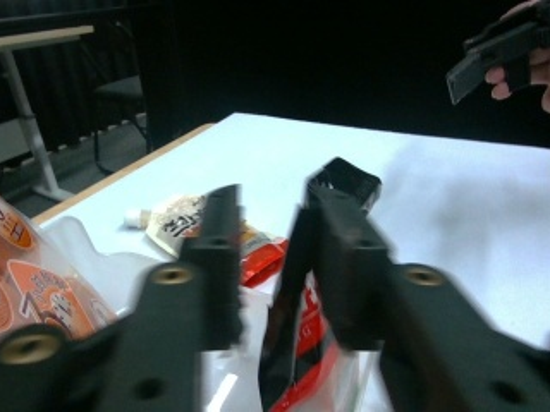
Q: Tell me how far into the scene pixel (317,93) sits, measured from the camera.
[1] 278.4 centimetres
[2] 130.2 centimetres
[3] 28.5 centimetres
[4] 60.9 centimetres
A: [2]
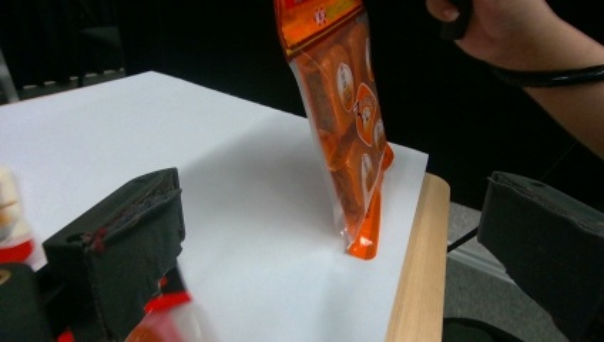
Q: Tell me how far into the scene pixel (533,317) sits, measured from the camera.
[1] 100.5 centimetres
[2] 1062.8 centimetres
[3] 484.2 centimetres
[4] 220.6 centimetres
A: [1]
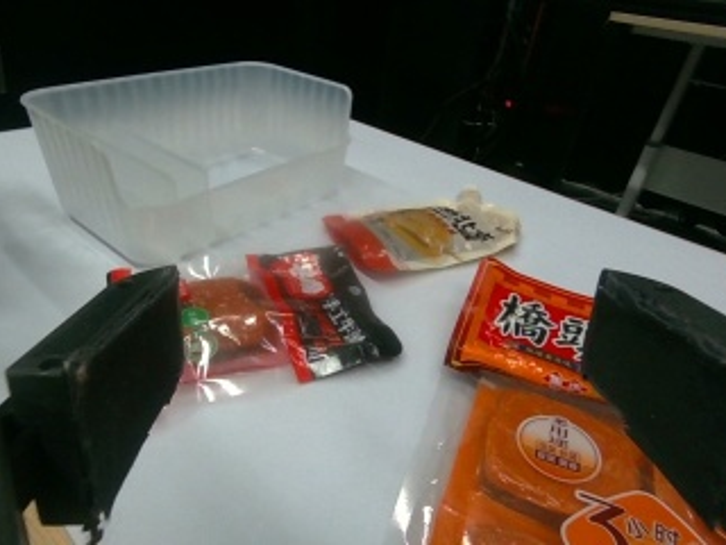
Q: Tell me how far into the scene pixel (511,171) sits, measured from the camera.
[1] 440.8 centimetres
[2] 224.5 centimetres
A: [2]
